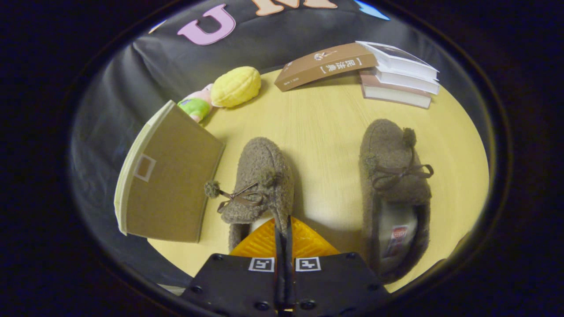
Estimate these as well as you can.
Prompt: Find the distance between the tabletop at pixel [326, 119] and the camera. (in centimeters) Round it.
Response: ~26 cm

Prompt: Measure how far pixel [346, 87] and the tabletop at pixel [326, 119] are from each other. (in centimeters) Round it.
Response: ~13 cm

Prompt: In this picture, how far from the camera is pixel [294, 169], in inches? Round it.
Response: ~10 in

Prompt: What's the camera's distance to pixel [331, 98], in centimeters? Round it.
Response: ~28 cm

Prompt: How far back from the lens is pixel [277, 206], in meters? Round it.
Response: ~0.13 m

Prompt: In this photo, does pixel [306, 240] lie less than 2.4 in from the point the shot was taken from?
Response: No

